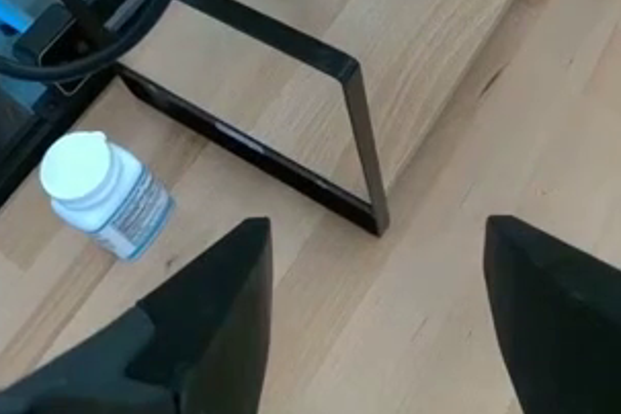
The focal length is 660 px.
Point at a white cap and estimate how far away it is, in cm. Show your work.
Pixel: (76, 158)
Edges: (42, 167), (111, 167)
Span in pixels = 111 - 42 = 69 px
Real span ≈ 3.8 cm
Depth = focal length · real span / span in pixels = 660 · 3.8 / 69 = 36.3 cm
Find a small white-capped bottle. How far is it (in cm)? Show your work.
Pixel: (113, 201)
Edges: (77, 227), (130, 154)
Span in pixels = √((130 - 77)² + (227 - 154)²) = 90 px
Real span ≈ 4.8 cm
Depth = focal length · real span / span in pixels = 660 · 4.8 / 90 = 35.2 cm
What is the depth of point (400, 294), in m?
0.375
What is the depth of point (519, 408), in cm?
33.9
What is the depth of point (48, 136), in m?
0.455
